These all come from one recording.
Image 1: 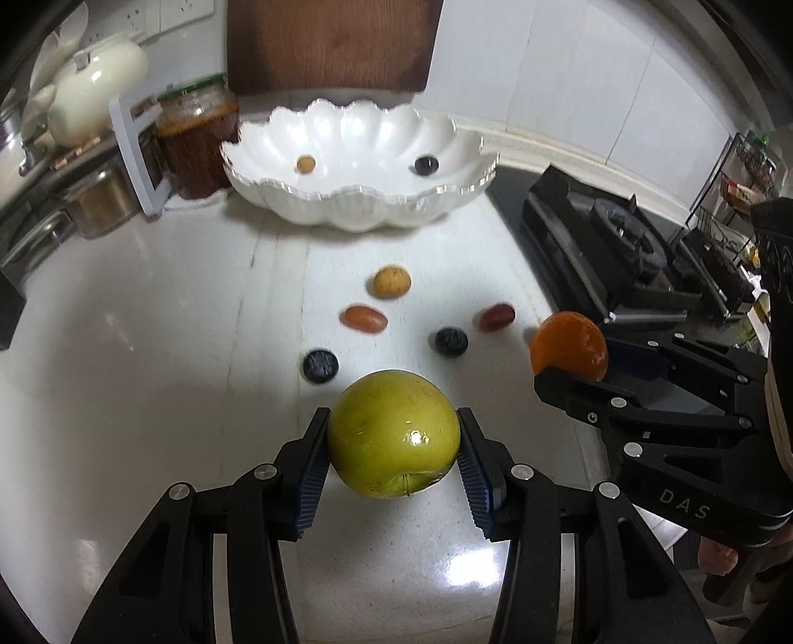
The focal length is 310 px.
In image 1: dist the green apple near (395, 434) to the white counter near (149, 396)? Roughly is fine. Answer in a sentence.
The green apple near (395, 434) and the white counter near (149, 396) sit about 187 mm from each other.

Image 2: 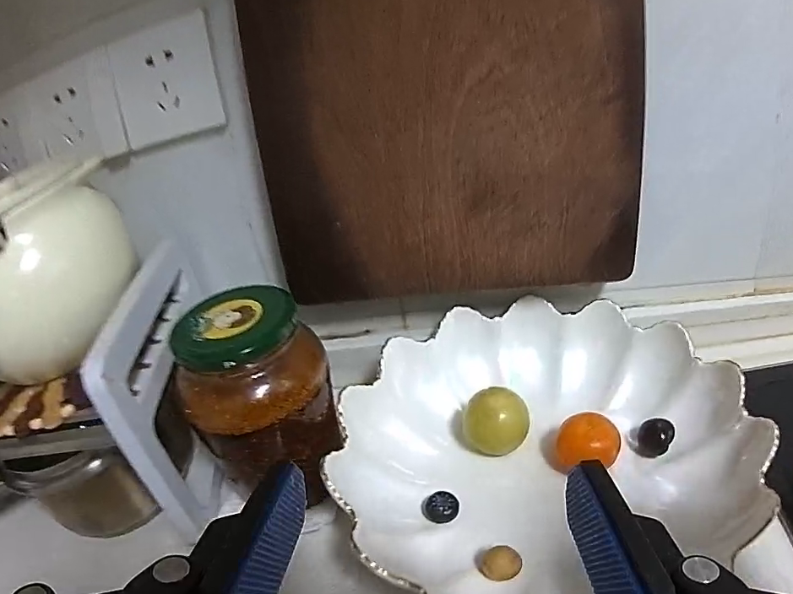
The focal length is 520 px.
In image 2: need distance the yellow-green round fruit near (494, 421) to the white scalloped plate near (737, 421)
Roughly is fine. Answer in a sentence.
The actual distance between the yellow-green round fruit near (494, 421) and the white scalloped plate near (737, 421) is close to 171 mm.

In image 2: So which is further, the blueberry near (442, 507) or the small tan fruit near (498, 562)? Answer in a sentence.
When the blueberry near (442, 507) and the small tan fruit near (498, 562) are compared by camera distance, the farther is the blueberry.

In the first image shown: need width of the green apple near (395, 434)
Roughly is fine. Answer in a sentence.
The breadth of the green apple near (395, 434) is about 45 mm.

